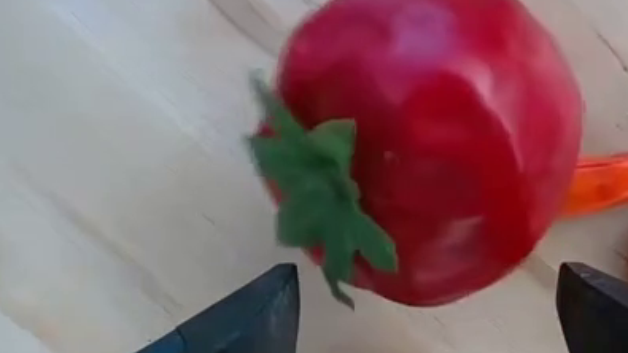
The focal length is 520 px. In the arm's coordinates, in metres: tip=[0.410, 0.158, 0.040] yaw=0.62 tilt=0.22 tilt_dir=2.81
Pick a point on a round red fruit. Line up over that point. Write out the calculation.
Round red fruit: pixel (428, 134)
Where the gripper would land: (439, 285)
Offset right in the picture ≈ -0.001 m
Offset up in the picture ≈ 0.033 m
Picture right, in the arm's axes = (cos(yaw), sin(yaw)) = (cos(0.62), sin(0.62)) = (0.814, 0.581)
Picture up, in the arm's axes = (-sin(yaw), cos(yaw)) = (-0.581, 0.814)
Move = offset right · picture right + offset up · picture up = -0.001 · (0.814, 0.581) + 0.033 · (-0.581, 0.814) = (-0.020, 0.026) m
Target = tip + move = (0.410, 0.158) + (-0.020, 0.026) = (0.390, 0.184) m
Length of the move = √((-0.020)² + 0.026²) = 0.033 m
Already lined up (within 0.02 m)? 0.033 ≥ 0.02, so no
